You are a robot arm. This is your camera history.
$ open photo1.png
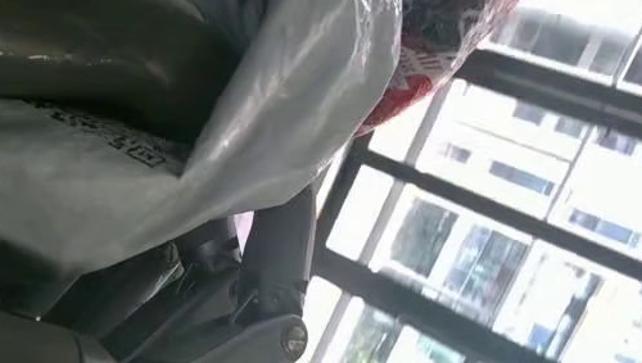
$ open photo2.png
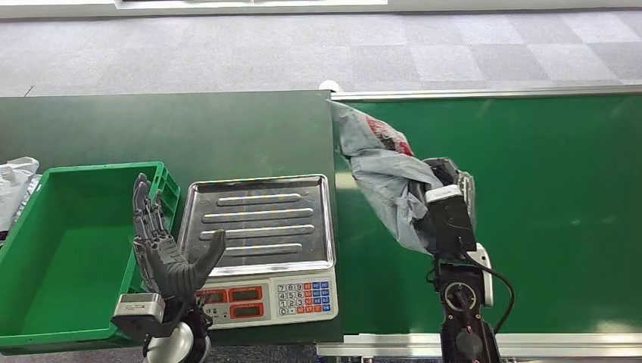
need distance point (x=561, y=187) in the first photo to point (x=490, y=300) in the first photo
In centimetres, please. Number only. 53
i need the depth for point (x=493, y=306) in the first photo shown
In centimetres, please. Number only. 231
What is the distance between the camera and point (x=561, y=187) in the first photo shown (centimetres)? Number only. 232
